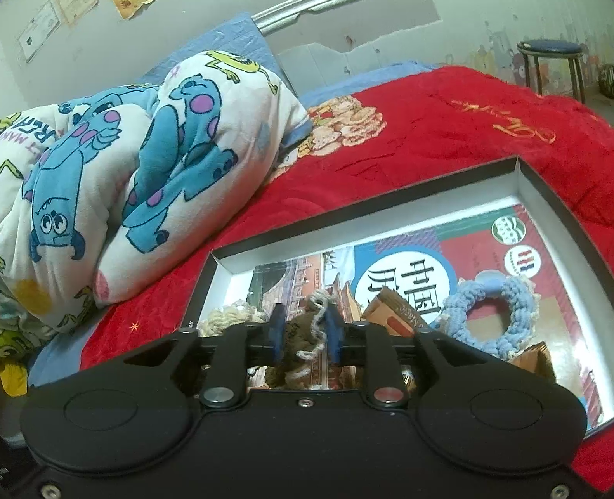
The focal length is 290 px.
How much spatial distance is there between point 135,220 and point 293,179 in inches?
9.73

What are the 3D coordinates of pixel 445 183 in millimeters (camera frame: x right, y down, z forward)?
(118, -56, 222)

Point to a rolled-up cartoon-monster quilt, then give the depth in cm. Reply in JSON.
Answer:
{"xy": [163, 140], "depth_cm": 34.3}

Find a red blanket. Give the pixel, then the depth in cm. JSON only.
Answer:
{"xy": [443, 124], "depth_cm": 34.7}

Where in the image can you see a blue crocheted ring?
[491,307]

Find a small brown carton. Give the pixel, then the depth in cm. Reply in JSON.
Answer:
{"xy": [396, 311], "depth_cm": 15.3}

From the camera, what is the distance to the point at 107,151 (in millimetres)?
342

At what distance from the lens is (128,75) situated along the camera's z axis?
2.816 feet

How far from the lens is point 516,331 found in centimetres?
12.3

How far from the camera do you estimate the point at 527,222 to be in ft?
0.602

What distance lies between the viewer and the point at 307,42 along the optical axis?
0.884m

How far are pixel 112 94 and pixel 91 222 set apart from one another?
0.334 meters

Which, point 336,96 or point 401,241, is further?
point 336,96

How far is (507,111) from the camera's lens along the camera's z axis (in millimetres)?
305

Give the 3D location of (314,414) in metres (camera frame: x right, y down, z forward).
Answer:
(0.002, 0.033, 0.052)

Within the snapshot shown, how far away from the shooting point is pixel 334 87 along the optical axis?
2.596 ft

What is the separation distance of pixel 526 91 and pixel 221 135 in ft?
1.744

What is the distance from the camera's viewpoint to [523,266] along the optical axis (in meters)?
0.165

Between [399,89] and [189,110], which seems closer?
[189,110]

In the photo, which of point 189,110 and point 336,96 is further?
point 336,96

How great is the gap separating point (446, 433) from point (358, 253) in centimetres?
21.0

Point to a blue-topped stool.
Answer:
(549, 49)
